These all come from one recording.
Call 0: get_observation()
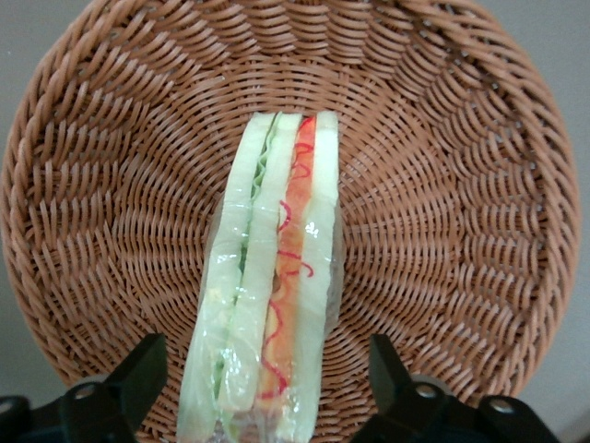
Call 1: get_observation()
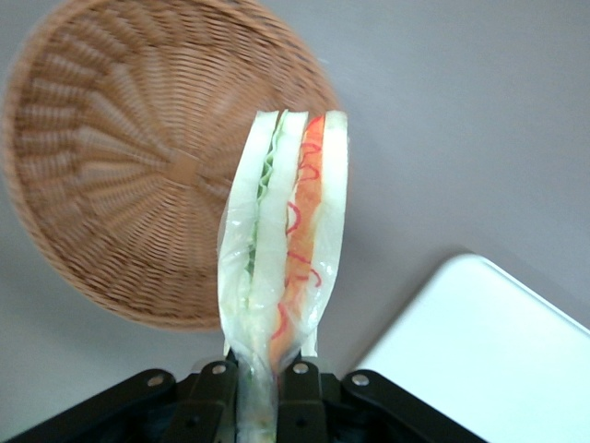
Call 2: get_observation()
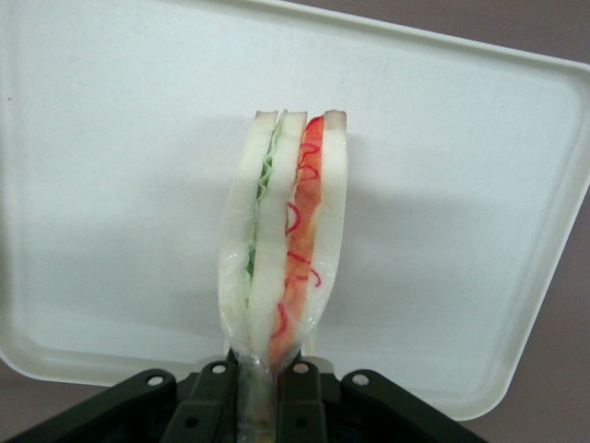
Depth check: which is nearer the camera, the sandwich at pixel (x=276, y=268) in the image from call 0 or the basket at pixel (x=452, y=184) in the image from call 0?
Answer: The sandwich is closer to the camera.
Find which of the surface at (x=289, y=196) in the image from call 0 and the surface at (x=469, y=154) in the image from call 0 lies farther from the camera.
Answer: It would be the surface at (x=469, y=154) in the image from call 0.
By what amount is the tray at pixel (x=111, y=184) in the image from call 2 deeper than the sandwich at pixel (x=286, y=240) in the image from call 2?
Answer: Just about 7.9 centimeters.
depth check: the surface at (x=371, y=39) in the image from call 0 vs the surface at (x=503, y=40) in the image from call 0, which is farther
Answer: The surface at (x=371, y=39) in the image from call 0.
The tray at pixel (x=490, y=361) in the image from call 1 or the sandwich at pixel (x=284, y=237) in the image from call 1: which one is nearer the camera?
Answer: The closer one is the sandwich.
